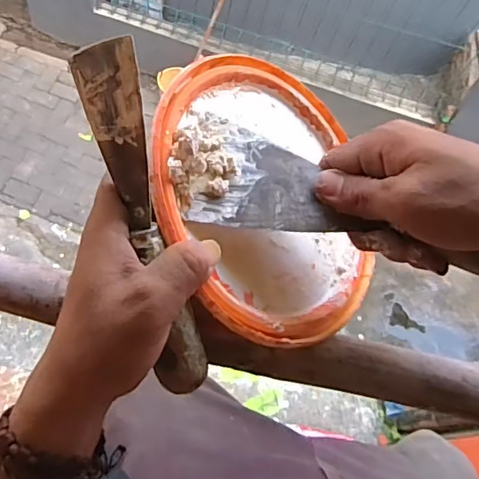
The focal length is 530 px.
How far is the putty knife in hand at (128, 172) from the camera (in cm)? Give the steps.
Opposite edges: (99, 43), (180, 395)
Real span ≈ 18.1 cm
Span in the image = sqrt((180 - 99)^2 + (395 - 43)^2) = 361 px
Depth = focal length * real span / span in the image = 530 * 18.1 / 361 = 26.6 cm
